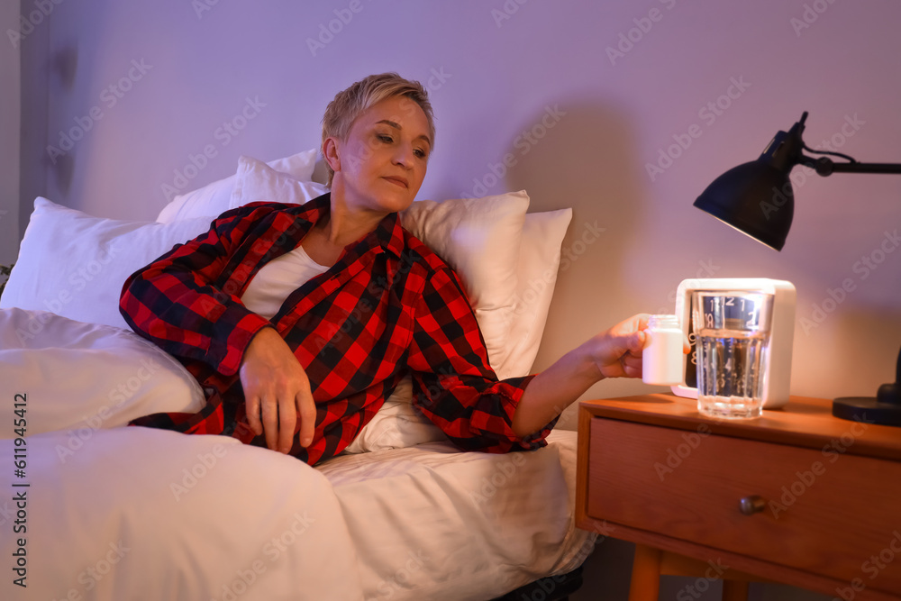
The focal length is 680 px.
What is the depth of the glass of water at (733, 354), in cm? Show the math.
Edge pixels: (733, 290), (733, 418)
Physical size: about 16.7 cm
Apparent size = 418 - 290 = 128 px
Distance from the camera = focal length * physical size / apparent size = 680 * 16.7 / 128 = 88.7 cm
